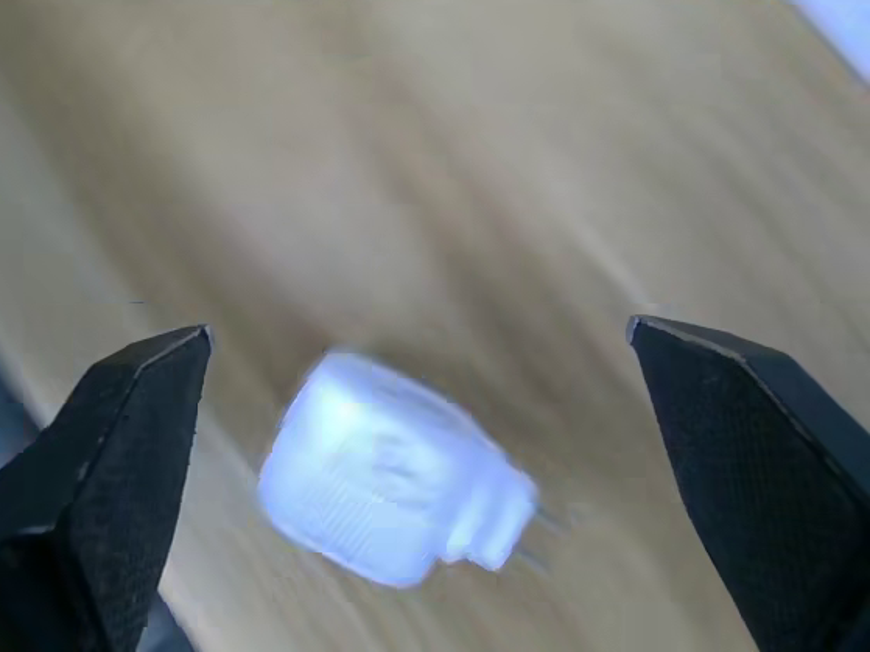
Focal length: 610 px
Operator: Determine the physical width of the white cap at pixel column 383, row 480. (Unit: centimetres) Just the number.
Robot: 6.3
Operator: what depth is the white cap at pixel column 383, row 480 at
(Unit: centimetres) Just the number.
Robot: 14.2
